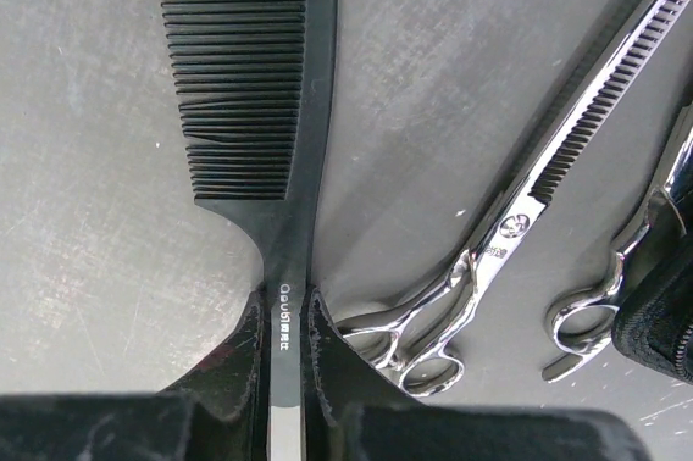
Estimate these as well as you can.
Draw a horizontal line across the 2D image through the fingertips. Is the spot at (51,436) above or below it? below
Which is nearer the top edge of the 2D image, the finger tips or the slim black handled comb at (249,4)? the slim black handled comb at (249,4)
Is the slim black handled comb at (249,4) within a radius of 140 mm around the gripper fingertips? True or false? true
